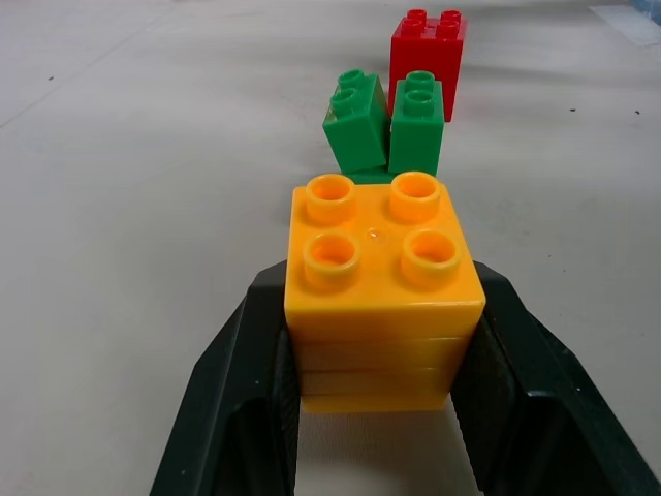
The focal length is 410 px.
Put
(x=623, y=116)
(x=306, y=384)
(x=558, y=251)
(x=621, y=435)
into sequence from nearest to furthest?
(x=621, y=435) → (x=306, y=384) → (x=558, y=251) → (x=623, y=116)

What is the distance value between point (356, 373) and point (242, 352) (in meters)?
0.03

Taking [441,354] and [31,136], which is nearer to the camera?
[441,354]

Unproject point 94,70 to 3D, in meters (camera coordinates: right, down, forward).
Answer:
(-0.157, -0.117, 0.266)

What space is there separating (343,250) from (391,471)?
0.04 metres

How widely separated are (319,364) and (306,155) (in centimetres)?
12.0

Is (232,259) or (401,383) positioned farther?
(232,259)

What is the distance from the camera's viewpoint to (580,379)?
0.06m

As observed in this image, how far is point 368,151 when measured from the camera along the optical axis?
137 millimetres

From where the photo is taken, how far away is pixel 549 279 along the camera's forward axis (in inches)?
4.86

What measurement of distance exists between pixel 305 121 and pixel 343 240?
0.14 meters

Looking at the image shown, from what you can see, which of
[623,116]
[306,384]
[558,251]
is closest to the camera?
[306,384]

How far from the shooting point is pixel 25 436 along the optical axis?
3.81 inches

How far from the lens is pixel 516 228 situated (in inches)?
5.54

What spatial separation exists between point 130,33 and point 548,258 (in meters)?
0.34

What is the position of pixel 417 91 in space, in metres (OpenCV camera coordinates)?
(0.028, -0.052, 0.135)

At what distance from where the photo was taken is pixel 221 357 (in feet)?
0.21

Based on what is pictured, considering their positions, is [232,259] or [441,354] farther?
[232,259]

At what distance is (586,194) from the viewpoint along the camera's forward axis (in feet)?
0.50

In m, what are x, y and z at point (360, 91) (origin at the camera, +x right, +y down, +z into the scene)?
(0.010, -0.054, 0.139)

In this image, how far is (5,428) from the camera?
0.10 meters

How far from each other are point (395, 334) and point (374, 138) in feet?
0.27

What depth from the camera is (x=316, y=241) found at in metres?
0.07
